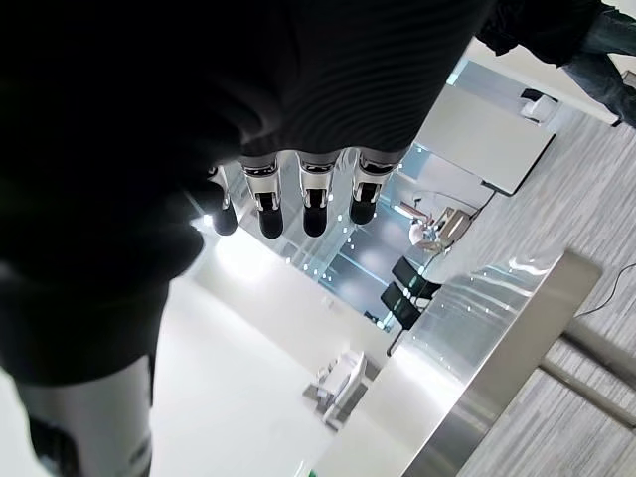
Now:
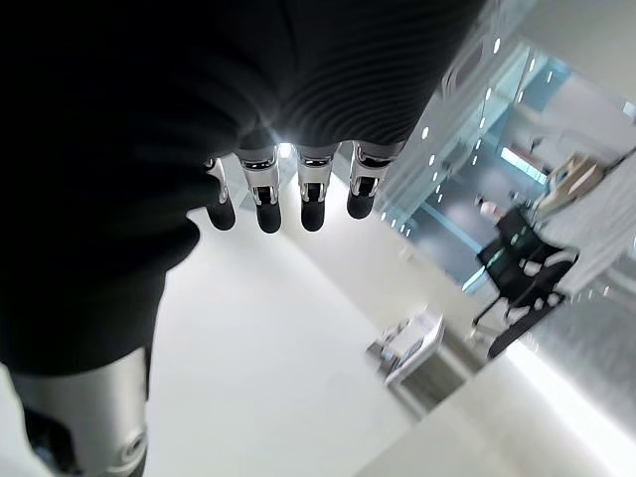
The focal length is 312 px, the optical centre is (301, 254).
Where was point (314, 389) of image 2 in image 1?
[258, 436]
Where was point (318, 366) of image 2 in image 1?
[260, 415]
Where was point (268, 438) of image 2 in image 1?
out of view
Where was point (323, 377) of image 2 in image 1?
[266, 424]
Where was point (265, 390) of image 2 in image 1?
[214, 444]
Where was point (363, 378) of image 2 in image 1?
[301, 419]
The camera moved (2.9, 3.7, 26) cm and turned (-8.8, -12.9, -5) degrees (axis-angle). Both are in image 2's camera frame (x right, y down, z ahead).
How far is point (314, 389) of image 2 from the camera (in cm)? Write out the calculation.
Same point in image 1: (258, 436)
Lens distortion: small
With the camera's turn undone = (258, 436) rotated by (8.8, 12.9, 5) degrees = (317, 374)
Shift in y = 374 - 389 = -15 px
Pixels from centre = 374 - 254 = 120 px
Depth = (focal length · move down - pixels from centre · move ahead) / shift = (312 · 3.7 - 120 · 26) / (-15) = (1154.4 - 3120) / (-15) = -1965.6 / (-15) = 131.0 cm
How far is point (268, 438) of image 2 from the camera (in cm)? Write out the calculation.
Same point in image 1: out of view, so can't triangulate
Estimated depth ≈ 100.6 cm
